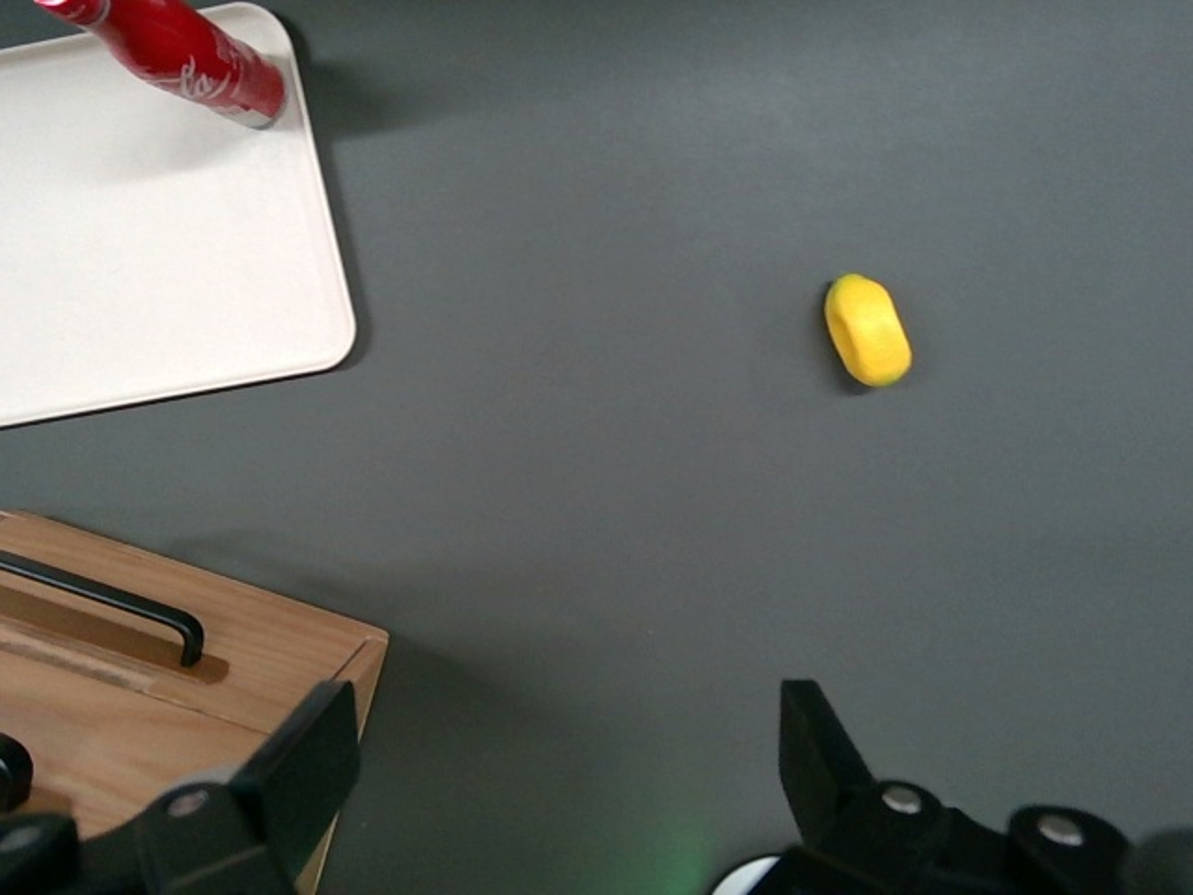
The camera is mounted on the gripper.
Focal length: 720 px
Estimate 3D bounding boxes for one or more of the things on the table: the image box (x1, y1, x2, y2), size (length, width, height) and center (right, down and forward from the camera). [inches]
1. yellow object: [824, 274, 912, 388]; [3.2, 1.8, 2.0]; [7.6, -3.4, 20.7] in

